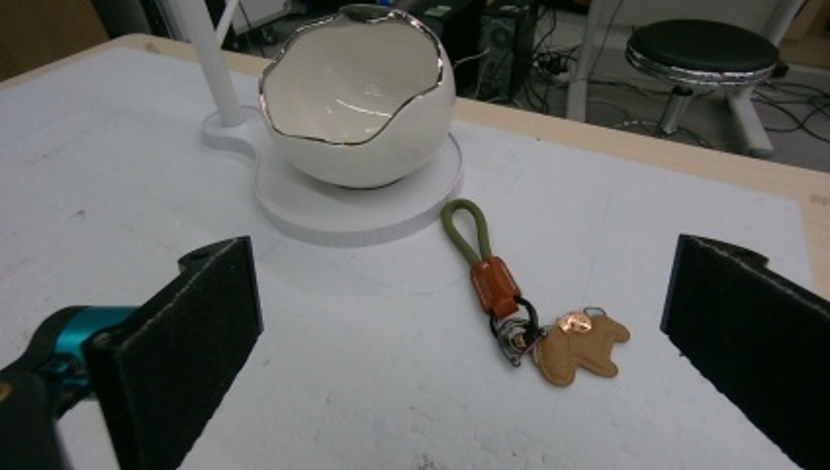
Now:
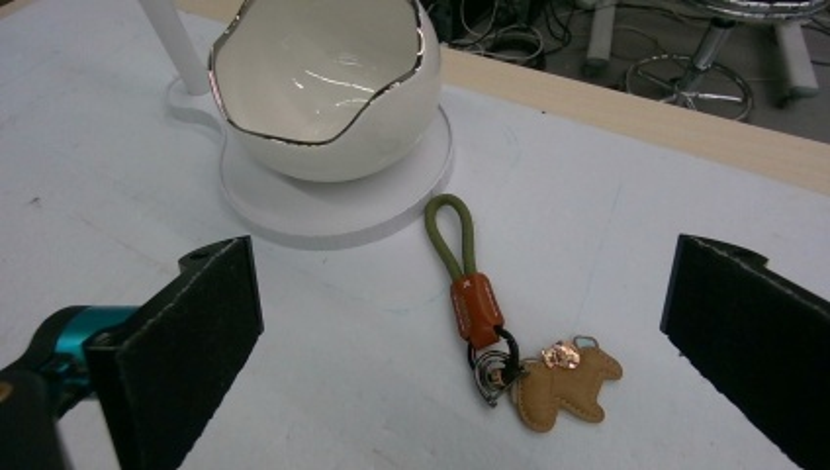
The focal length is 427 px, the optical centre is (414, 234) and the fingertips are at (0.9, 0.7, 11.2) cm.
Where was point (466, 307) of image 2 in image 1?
[486, 284]
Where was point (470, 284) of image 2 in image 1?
[489, 265]
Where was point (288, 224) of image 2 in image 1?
[320, 223]
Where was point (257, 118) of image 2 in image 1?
[293, 134]
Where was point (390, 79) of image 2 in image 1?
[414, 93]
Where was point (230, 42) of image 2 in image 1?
[277, 68]
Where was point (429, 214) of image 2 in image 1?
[446, 215]
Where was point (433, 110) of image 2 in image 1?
[445, 135]
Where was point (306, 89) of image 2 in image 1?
[335, 114]
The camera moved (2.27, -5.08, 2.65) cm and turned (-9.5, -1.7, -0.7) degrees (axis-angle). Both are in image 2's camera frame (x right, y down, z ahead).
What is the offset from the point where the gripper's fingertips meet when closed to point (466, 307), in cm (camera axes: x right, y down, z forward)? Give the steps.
In image 1: (486, 284)
Lens distortion: small
With the camera's turn undone = (486, 284) rotated by (9.5, 1.7, 0.7) degrees = (498, 214)
Shift in y = 214 - 307 = -93 px
Pixels from centre = 214 - 234 = -20 px
Depth = (focal length × move down - pixels from centre × move ahead) / shift = (427 × (-5.08) - (-20) × 2.65) / (-93) = (-2169.16 - (-53)) / (-93) = -2116.16 / (-93) = 22.8 cm
Right of the camera = (x - centre x) × depth / focal length = (466 - 414) × 22.8 / 427 = 2.8 cm
Down from the camera = (y - centre y) × depth / focal length = (307 - 234) × 22.8 / 427 = 3.9 cm
From the fingertips = (right, down, depth) - fingertips = (2.8, 3.9, 22.8) - (0.9, 0.7, 11.2) = (1.9, 3.2, 11.6) cm
Is that point where the fingertips would close? no
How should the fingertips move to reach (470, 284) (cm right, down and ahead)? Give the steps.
In image 1: (489, 265)
Lens distortion: small
With the camera's turn undone = (489, 265) rotated by (9.5, 1.7, 0.7) degrees = (502, 195)
Shift in y = 195 - 284 = -89 px
Pixels from centre = 195 - 234 = -39 px
Depth = (focal length × move down - pixels from centre × move ahead) / shift = (427 × (-5.08) - (-39) × 2.65) / (-89) = (-2169.16 - (-103.35)) / (-89) = -2065.81 / (-89) = 23.2 cm
Right of the camera = (x - centre x) × depth / focal length = (470 - 414) × 23.2 / 427 = 3.0 cm
Down from the camera = (y - centre y) × depth / focal length = (284 - 234) × 23.2 / 427 = 2.7 cm
From the fingertips = (right, down, depth) - fingertips = (3.0, 2.7, 23.2) - (0.9, 0.7, 11.2) = (2.1, 2.0, 12.0) cm
Is that point where the fingertips would close? no
